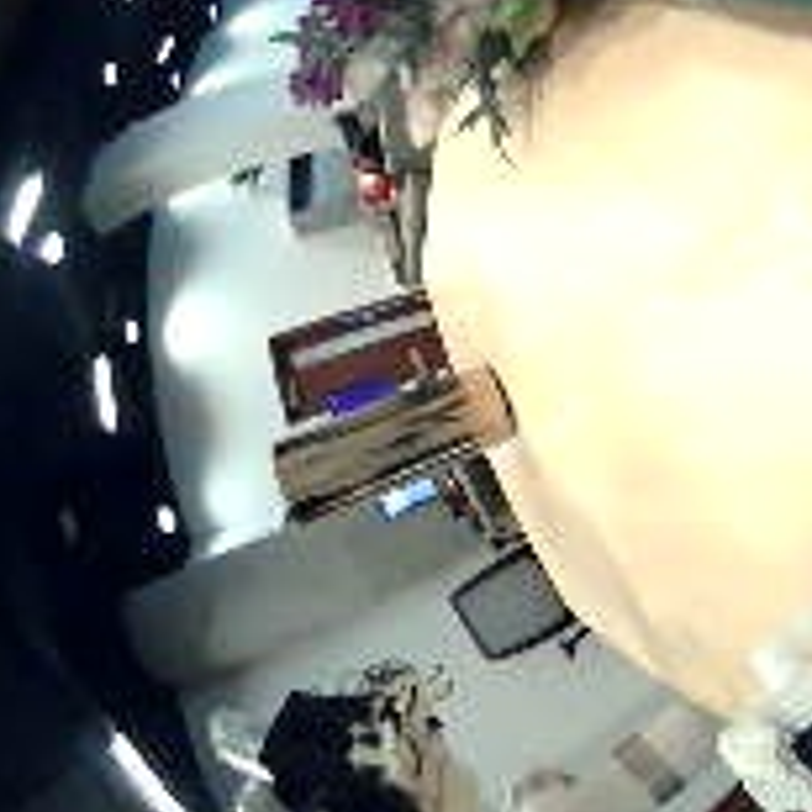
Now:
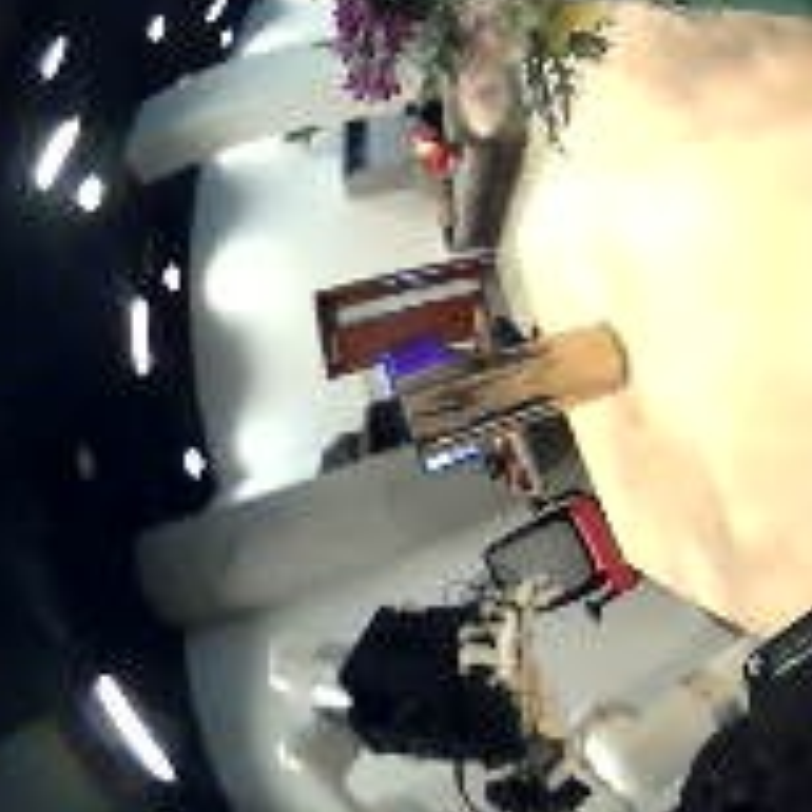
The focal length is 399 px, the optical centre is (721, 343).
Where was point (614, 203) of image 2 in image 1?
[475, 231]
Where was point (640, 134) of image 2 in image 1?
[483, 148]
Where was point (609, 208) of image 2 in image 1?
[472, 237]
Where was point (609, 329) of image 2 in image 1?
[492, 370]
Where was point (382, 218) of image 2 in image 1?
[330, 256]
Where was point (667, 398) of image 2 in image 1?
[550, 454]
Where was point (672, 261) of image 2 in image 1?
[522, 296]
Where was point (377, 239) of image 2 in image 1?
[326, 279]
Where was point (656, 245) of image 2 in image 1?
[508, 277]
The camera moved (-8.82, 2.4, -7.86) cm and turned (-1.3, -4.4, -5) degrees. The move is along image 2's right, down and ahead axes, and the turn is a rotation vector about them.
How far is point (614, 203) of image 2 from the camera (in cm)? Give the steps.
Same point in image 1: (475, 231)
Lens distortion: too large to triangulate
Depth by eye ≈ 46.9 cm
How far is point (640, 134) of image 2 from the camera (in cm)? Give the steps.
Same point in image 1: (483, 148)
Lens distortion: too large to triangulate
Depth by eye ≈ 39.6 cm
